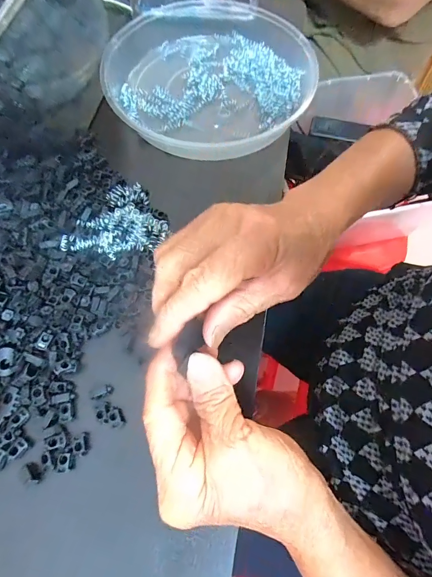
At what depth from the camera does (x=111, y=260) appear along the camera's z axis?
29.0 cm

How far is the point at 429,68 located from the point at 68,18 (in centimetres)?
139.6

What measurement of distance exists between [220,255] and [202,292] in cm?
2.2

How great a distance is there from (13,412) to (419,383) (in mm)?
302

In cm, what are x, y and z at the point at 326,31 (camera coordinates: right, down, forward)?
(24.6, -57.1, 68.2)

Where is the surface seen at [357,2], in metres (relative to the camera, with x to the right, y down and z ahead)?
(0.268, -0.541, 0.578)

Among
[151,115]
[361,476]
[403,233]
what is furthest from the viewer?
[403,233]

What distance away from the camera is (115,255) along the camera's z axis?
291 mm

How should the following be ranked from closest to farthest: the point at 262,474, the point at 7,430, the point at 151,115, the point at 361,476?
1. the point at 262,474
2. the point at 7,430
3. the point at 361,476
4. the point at 151,115

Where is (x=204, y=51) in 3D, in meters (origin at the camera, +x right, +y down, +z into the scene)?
(-0.014, -0.301, 0.397)

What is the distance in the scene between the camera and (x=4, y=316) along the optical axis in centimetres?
26.4

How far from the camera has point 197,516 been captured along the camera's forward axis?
0.511 feet

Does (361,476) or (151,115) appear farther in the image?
(151,115)

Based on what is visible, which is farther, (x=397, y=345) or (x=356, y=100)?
(x=356, y=100)

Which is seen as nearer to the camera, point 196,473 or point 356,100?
point 196,473

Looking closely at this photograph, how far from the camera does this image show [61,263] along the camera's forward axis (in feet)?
0.932

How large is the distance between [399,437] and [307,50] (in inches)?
16.01

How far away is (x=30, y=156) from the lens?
1.029 feet

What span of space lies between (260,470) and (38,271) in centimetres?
23.3

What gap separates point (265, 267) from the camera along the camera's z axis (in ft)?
0.573

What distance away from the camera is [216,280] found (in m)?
0.167

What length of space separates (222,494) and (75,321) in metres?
0.180

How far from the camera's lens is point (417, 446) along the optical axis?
8.70 inches
